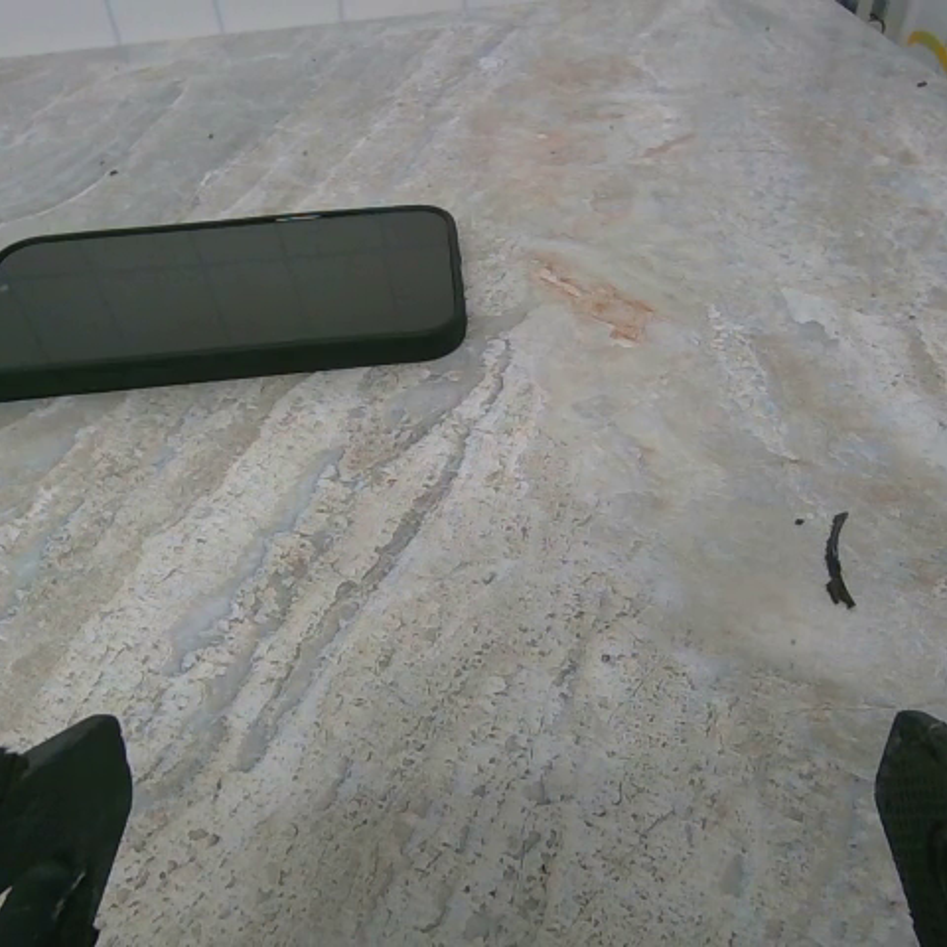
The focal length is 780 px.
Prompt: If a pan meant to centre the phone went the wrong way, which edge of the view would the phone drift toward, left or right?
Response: left

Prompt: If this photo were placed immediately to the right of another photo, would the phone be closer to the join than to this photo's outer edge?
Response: yes

